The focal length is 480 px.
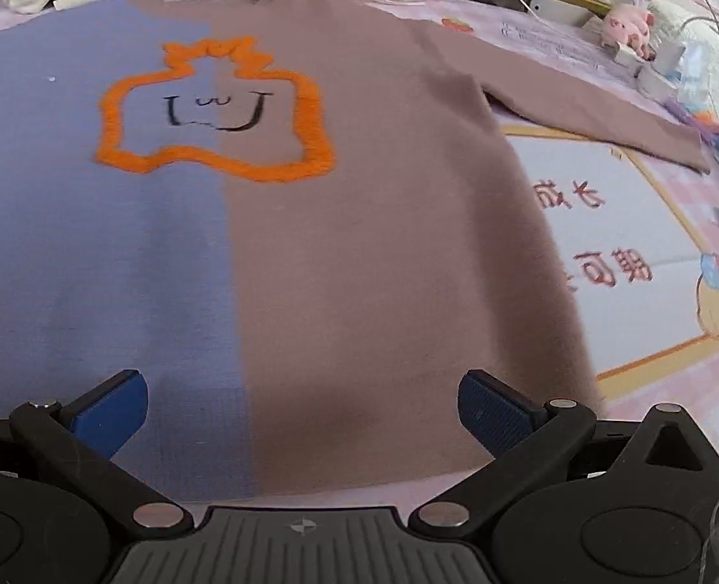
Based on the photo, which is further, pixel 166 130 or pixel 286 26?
pixel 286 26

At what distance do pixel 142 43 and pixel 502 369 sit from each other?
13.24 inches

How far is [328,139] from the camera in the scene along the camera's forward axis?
270mm

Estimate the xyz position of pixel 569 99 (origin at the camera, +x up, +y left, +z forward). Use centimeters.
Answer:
(16.8, -19.4, 38.5)

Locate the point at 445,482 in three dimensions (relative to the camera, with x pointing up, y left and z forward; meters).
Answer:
(-0.070, -0.033, 0.166)

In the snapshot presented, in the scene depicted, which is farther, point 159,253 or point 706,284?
point 706,284

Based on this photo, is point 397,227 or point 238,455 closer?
point 238,455

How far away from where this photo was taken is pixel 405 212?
0.245 meters

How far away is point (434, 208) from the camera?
0.251m

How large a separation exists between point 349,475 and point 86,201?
0.560ft

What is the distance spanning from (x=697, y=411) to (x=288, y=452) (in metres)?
0.217

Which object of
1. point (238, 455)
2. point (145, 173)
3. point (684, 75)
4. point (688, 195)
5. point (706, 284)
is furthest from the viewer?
point (684, 75)

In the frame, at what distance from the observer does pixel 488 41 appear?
452mm

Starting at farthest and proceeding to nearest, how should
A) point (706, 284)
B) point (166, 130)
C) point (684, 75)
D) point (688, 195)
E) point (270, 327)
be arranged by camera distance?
point (684, 75) → point (688, 195) → point (706, 284) → point (166, 130) → point (270, 327)

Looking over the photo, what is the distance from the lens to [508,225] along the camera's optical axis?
244mm

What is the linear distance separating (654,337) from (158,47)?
1.271ft

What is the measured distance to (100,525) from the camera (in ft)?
0.164

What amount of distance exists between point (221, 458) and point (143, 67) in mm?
274

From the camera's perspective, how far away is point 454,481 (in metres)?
0.168

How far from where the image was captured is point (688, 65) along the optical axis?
1.471ft

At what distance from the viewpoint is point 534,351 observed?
0.655 feet

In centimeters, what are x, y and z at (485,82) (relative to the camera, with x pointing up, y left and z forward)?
(16.3, -10.3, 34.9)

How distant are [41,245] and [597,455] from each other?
0.723 feet
